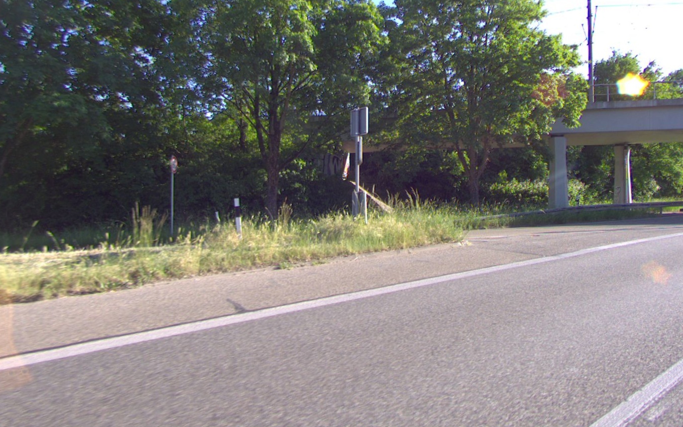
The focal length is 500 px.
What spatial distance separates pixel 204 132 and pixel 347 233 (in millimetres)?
20283

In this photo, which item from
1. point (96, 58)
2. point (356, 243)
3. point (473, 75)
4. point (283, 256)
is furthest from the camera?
point (473, 75)

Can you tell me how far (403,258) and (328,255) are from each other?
1458mm

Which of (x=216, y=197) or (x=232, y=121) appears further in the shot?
(x=232, y=121)

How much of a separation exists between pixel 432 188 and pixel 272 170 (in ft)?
80.3

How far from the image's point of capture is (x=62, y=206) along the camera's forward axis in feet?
79.1

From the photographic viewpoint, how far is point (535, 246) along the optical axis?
11.6 metres

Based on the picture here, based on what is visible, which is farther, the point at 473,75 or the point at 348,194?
the point at 348,194

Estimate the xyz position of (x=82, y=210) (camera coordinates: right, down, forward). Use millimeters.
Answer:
(-12372, -116, 23699)

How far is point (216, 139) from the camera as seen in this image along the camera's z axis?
87.3ft

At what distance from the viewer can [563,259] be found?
32.2 ft

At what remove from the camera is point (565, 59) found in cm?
2300

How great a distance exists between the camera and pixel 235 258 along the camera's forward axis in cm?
853

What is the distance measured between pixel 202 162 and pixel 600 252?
1763 centimetres

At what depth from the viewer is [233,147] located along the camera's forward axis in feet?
93.4

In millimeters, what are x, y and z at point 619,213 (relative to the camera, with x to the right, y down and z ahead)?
(14458, -22, 26175)

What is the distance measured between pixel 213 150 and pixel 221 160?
264 centimetres

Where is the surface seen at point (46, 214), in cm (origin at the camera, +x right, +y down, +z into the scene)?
(-1607, 5, 2701)

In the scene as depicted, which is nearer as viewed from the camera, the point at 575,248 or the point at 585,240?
the point at 575,248

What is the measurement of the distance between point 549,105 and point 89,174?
23.4 m

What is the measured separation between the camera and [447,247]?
452 inches

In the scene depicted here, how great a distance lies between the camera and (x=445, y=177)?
136ft

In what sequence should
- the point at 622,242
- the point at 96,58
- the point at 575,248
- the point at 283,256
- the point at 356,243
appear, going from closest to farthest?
1. the point at 283,256
2. the point at 356,243
3. the point at 575,248
4. the point at 622,242
5. the point at 96,58
